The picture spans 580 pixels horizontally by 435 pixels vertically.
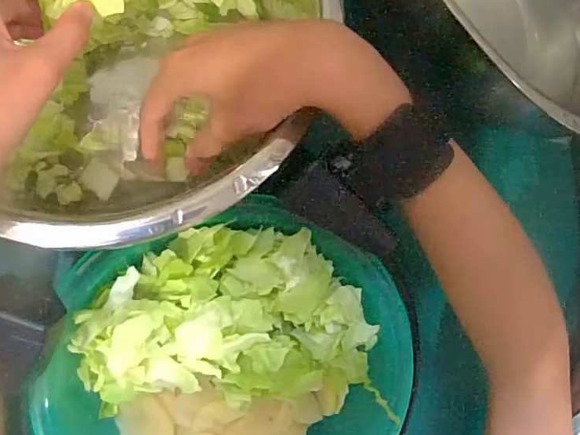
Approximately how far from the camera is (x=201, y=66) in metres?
0.235

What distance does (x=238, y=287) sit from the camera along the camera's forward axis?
283 mm

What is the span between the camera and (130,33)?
1.039 feet

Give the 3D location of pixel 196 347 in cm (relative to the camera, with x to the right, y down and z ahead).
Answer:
(-4.9, 7.3, 26.1)

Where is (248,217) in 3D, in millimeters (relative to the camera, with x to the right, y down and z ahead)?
(-24, 0, 281)

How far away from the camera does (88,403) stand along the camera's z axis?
1.024 feet

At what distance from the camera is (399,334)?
1.014 feet

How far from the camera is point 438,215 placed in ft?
0.766

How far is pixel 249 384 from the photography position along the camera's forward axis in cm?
28.2

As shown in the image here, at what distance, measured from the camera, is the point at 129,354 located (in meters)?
0.250

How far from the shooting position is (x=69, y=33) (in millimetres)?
182
